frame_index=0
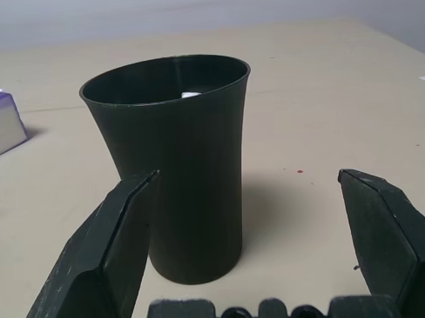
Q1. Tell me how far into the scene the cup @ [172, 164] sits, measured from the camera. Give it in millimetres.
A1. 158 mm.

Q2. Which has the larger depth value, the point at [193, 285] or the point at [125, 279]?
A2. The point at [193, 285].

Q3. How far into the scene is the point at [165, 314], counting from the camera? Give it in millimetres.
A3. 61 mm.

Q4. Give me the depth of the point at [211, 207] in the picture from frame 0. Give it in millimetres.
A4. 180 mm.

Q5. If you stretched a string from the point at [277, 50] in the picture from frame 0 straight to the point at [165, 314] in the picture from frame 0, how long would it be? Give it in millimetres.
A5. 713 mm.

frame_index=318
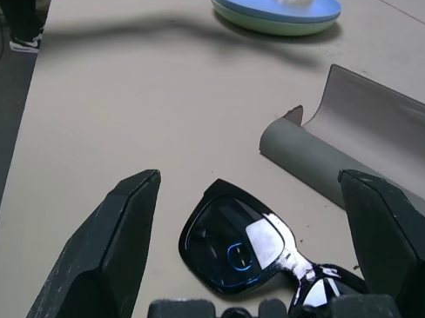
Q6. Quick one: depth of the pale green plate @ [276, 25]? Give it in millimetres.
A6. 429 mm.

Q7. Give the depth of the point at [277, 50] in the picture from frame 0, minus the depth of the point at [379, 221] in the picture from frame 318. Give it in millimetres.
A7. 616 mm.

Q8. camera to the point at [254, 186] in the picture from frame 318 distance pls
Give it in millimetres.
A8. 235 mm.

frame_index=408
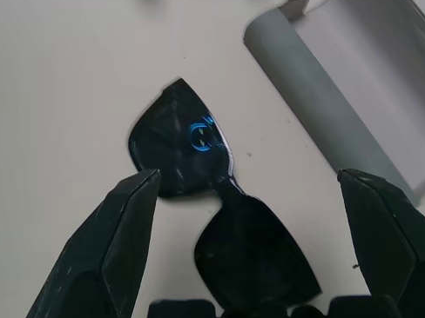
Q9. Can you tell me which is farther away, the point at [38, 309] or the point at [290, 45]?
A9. The point at [290, 45].

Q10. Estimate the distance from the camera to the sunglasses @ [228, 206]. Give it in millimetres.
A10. 196 mm.

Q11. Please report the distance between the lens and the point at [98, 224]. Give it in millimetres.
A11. 88 mm.

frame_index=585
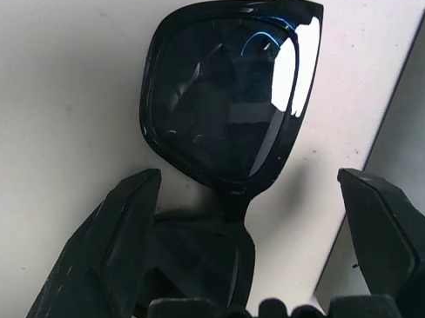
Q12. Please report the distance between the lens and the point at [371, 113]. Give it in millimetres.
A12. 148 mm.

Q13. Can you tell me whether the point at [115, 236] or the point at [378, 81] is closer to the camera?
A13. The point at [115, 236].

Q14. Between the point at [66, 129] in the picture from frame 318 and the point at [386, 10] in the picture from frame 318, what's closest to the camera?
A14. The point at [66, 129] in the picture from frame 318.

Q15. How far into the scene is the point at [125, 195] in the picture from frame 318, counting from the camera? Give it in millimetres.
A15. 100 mm.

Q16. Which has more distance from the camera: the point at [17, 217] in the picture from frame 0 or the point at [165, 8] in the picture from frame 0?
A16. The point at [165, 8] in the picture from frame 0.

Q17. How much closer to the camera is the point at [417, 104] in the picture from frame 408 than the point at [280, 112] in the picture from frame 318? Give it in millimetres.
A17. 66 mm.

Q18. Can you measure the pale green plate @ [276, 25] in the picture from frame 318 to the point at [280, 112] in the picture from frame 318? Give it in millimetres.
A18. 175 mm.

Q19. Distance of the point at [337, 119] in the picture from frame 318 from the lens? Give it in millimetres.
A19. 299 mm.

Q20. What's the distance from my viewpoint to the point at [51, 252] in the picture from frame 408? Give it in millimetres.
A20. 177 mm.

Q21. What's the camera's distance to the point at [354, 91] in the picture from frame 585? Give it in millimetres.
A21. 141 mm.

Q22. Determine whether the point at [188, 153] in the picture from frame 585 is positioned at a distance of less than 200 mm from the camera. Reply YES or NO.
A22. YES.

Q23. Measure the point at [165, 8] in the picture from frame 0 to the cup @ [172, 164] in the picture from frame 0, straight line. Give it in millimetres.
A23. 1059 mm.

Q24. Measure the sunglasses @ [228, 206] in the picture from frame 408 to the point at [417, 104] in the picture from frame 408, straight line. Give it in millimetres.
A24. 161 mm.

